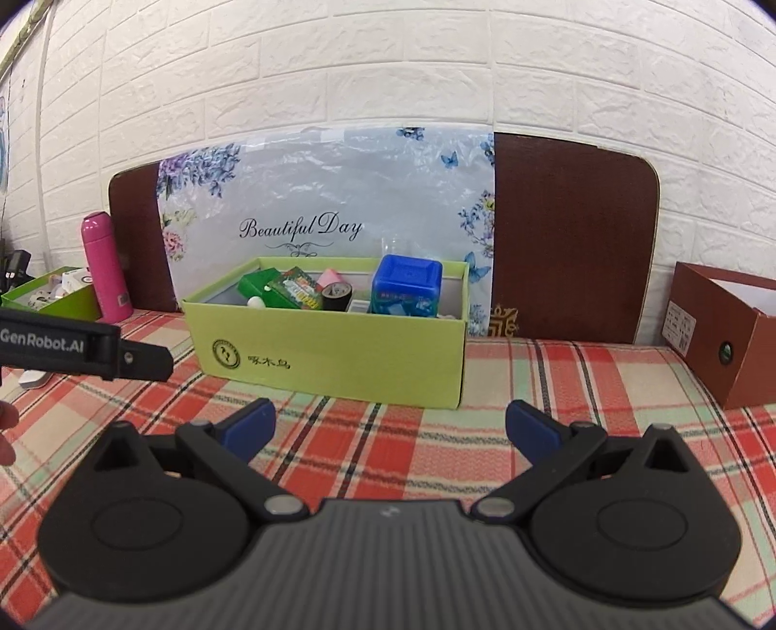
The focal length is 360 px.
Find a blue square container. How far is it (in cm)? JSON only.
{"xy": [405, 285], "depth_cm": 28.3}
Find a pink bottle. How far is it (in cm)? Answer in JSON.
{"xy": [111, 291], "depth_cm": 49.6}
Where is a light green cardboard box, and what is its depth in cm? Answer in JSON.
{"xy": [370, 357], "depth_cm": 29.9}
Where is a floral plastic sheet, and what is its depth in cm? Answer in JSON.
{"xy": [413, 191], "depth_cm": 39.4}
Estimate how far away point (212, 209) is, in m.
0.450
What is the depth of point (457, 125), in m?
0.377
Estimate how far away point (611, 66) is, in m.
0.299
